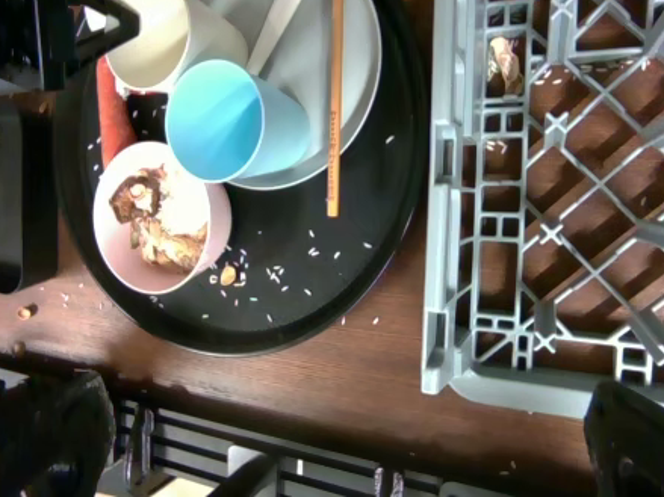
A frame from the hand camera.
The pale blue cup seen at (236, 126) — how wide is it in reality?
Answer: roughly 9.5cm
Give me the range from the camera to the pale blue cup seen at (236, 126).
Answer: roughly 35.9cm
